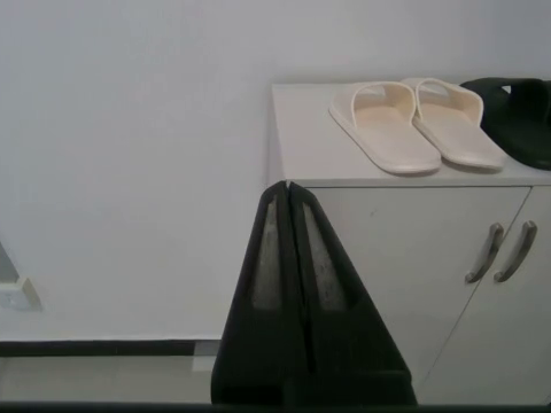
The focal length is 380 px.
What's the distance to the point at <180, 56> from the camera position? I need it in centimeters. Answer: 45.6
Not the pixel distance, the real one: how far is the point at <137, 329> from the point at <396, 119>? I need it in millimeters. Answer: 657
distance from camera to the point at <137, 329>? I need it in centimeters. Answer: 75.8
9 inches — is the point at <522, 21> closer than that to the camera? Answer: nope
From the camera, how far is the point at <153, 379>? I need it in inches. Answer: 30.2
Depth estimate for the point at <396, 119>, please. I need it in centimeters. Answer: 36.9
